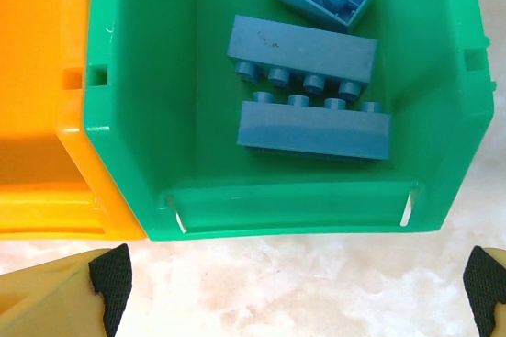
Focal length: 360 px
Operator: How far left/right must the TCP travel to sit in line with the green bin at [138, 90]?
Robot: 0.054 meters left.
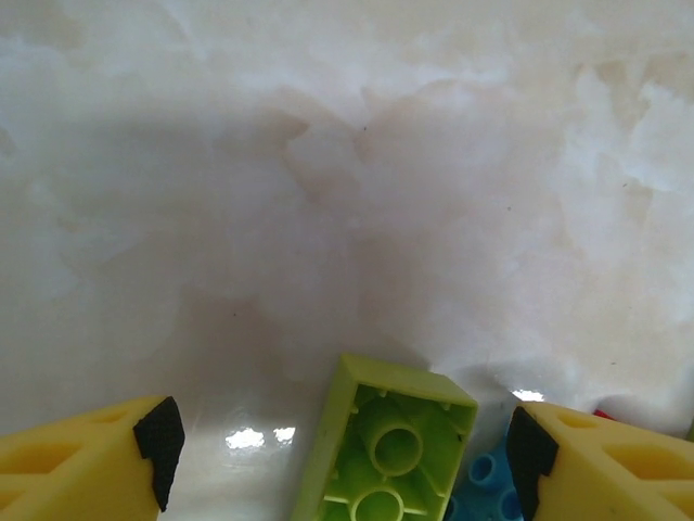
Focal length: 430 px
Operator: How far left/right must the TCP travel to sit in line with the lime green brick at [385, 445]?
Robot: 0.010 meters right.
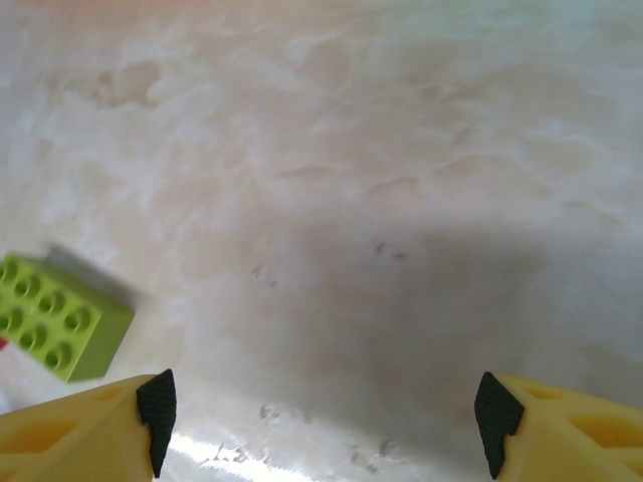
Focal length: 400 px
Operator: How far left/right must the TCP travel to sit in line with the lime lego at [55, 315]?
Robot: 0.111 meters left.
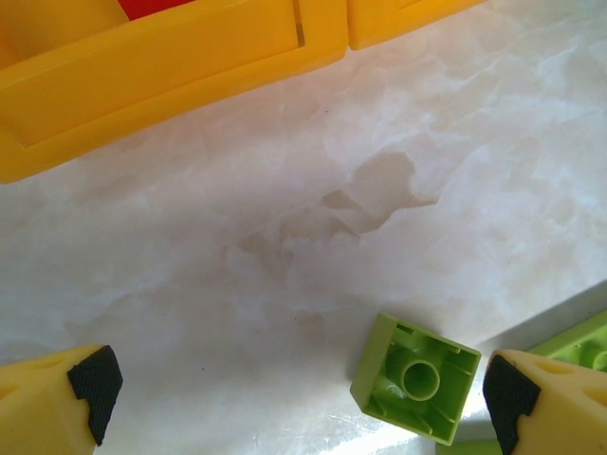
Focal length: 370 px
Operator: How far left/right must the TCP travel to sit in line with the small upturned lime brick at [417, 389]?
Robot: 0.040 meters right.
